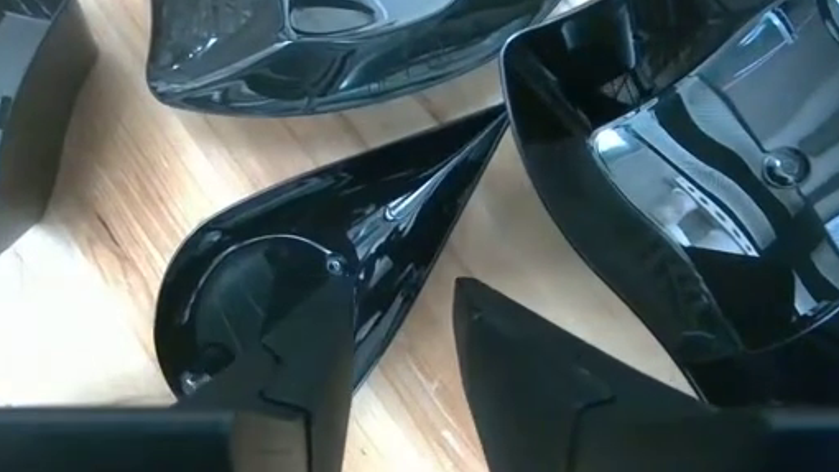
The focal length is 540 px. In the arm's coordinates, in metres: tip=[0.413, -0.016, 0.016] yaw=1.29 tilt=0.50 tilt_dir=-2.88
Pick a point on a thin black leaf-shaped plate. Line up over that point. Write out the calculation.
Thin black leaf-shaped plate: pixel (356, 221)
Going straight down, the gripper lands at: (406, 297)
Error right in the image ≈ -0.009 m
Error up in the image ≈ 0.016 m
Image right, in the arm's axes = (cos(yaw), sin(yaw)) = (cos(1.29), sin(1.29)) = (0.277, 0.961)
Image up, in the arm's axes = (-sin(yaw), cos(yaw)) = (-0.961, 0.277)
Move = error right · image right + error up · image up = -0.009 · (0.277, 0.961) + 0.016 · (-0.961, 0.277) = (-0.018, -0.004) m
New position = tip + move = (0.413, -0.016) + (-0.018, -0.004) = (0.395, -0.020) m
Distance to move = √((-0.018)² + (-0.004)²) = 0.018 m
Lined up before the move (within 0.02 m)? 0.018 < 0.02, so yes
